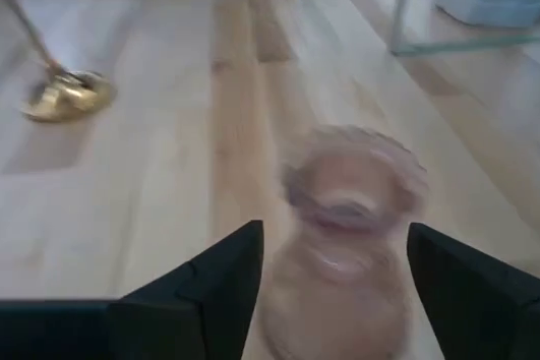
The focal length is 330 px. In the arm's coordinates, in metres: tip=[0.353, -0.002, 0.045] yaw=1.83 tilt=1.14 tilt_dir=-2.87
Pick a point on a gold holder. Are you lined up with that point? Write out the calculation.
Gold holder: at (71, 95)
Spot straight below the gripper: (330, 313)
Error right in the picture ≈ -0.199 m
Error up in the picture ≈ 0.168 m
Picture right, in the arm's axes = (cos(yaw), sin(yaw)) = (cos(1.83), sin(1.83)) = (-0.256, 0.967)
Picture up, in the arm's axes = (-sin(yaw), cos(yaw)) = (-0.967, -0.256)
Move = error right * picture right + error up * picture up = -0.199 * (-0.256, 0.967) + 0.168 * (-0.967, -0.256) = (-0.112, -0.235) m
Target = tip + move = (0.353, -0.002) + (-0.112, -0.235) = (0.241, -0.237) m
Distance to move = sqrt((-0.112)^2 + (-0.235)^2) = 0.260 m
Lined up (within 0.02 m)? 0.260 >= 0.02, so no
